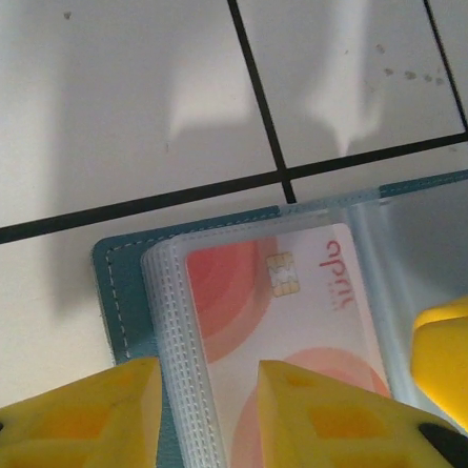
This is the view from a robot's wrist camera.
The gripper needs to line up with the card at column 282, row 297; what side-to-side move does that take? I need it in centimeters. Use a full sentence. With respect to the gripper tips, the lateral displacement of the card at column 282, row 297 is 2.0 centimeters right.
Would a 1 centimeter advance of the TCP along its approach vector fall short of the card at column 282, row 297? yes
